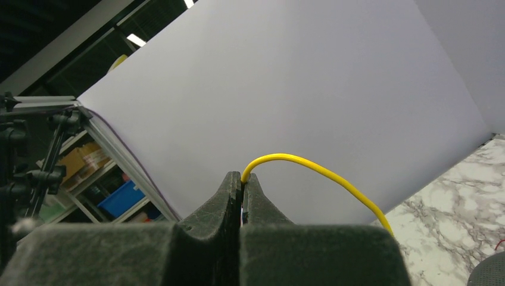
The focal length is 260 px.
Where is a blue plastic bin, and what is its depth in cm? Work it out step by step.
Position in the image: (127, 196)
Opposite edges: (114, 191), (128, 209)
Apparent size = √((128 - 114)² + (209 - 191)²) = 23 px
True size ≈ 19.5 cm
Distance from the camera = focal length · true size / apparent size = 260 · 19.5 / 23 = 220.4 cm
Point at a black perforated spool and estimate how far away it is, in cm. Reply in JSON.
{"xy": [488, 273], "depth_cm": 49.2}
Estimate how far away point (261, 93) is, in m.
0.819
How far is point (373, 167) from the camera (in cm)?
89.0
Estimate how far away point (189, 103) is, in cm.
81.3
